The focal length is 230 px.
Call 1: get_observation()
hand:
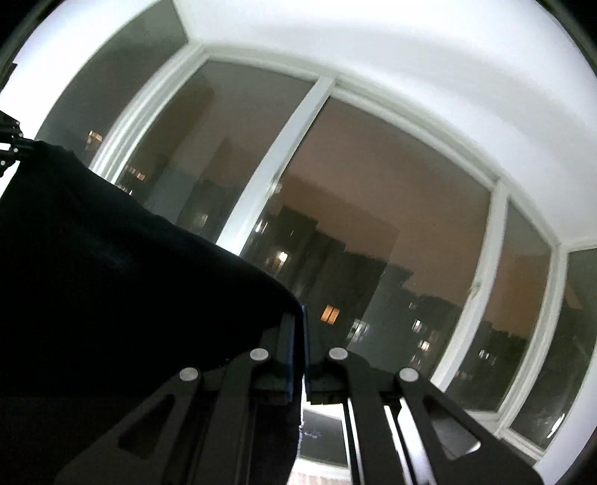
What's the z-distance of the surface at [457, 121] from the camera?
530 mm.
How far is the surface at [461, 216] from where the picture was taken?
560 mm.
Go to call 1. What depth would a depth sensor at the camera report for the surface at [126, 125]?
550 mm.
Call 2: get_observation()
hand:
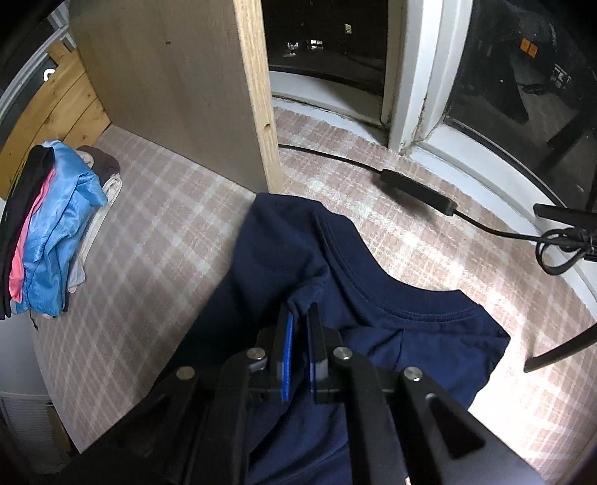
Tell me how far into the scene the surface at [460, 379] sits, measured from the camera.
109 mm.
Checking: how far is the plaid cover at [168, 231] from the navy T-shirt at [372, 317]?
203 mm.
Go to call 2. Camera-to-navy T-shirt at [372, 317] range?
133 mm.
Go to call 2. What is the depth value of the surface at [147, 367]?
168 mm.
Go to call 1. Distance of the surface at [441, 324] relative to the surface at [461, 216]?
323 mm.
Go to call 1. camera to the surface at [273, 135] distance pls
581 mm.
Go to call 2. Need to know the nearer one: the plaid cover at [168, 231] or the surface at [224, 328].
The surface at [224, 328].
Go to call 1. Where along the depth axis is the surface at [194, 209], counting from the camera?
566 mm.
